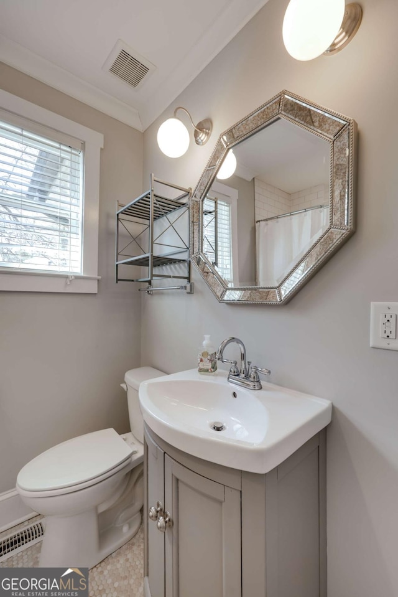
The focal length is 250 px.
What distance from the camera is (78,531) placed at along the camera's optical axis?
42.8 inches

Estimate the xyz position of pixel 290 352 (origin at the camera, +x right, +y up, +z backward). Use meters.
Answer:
(0.34, -0.20, -0.93)

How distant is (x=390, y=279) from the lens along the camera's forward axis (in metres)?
0.70

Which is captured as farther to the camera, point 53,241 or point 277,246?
point 53,241

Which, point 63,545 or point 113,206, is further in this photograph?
point 113,206

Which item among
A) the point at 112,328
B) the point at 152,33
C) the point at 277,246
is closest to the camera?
the point at 277,246

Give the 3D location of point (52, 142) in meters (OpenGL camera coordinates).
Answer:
(-0.85, 0.90, -1.46)

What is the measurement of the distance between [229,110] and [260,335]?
1020 mm

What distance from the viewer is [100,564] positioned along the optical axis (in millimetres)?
1130

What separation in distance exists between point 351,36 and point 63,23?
1.29 m

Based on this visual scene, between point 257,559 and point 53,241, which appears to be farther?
point 53,241

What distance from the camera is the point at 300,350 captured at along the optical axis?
898 millimetres

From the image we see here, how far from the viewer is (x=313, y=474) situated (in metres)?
0.77

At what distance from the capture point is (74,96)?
1.50 metres

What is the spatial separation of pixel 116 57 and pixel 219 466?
1.90 m

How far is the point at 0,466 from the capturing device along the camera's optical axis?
4.23 ft

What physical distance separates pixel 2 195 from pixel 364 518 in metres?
1.98

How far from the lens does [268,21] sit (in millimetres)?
1001

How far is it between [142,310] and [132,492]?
106cm

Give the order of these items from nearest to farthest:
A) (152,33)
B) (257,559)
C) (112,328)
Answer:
(257,559), (152,33), (112,328)

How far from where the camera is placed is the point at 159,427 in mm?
696

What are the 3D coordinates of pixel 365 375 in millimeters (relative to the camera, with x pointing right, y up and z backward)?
(494, -226, -746)

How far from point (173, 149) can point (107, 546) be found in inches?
77.0
